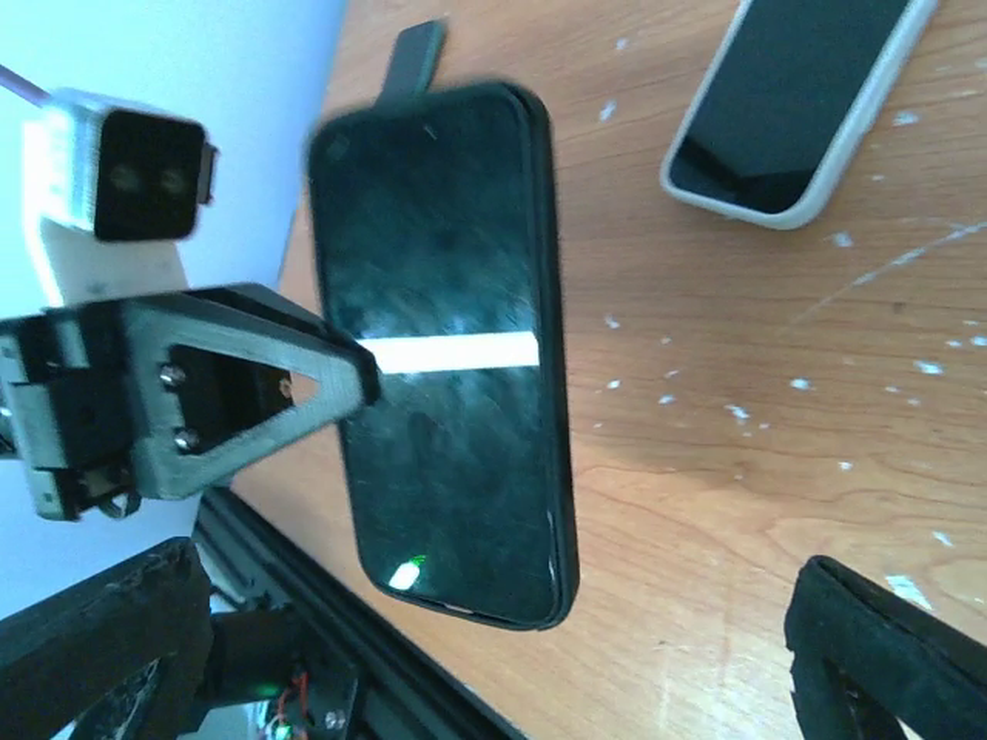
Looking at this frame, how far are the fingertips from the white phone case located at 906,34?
It's 23.5 cm.

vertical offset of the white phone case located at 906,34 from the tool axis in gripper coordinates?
You'd move 7.9 cm up.

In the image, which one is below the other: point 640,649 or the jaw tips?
In the image, point 640,649 is below the jaw tips.

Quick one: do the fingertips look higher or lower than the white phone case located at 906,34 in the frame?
The fingertips are lower in the frame.

